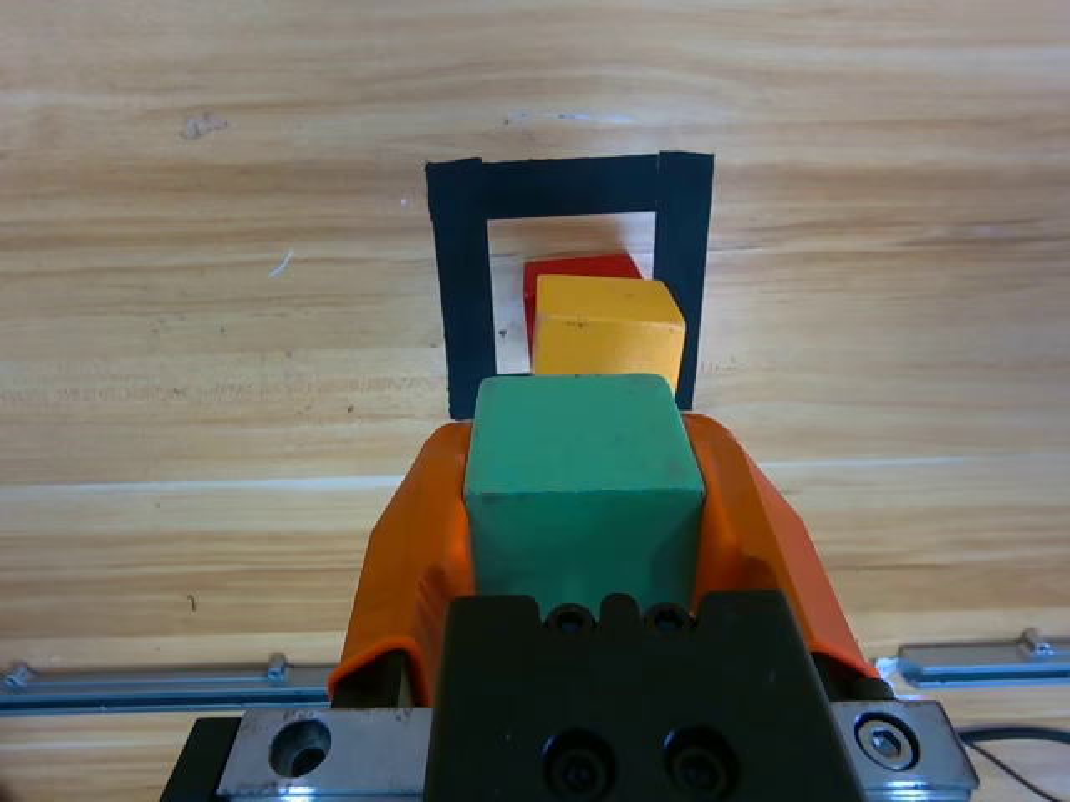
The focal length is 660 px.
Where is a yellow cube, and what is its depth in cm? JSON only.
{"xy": [599, 324], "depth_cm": 17.7}
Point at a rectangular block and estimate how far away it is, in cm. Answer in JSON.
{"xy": [585, 493], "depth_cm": 11.0}
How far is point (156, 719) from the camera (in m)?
0.359
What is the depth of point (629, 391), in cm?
12.9
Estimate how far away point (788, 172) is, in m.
0.235
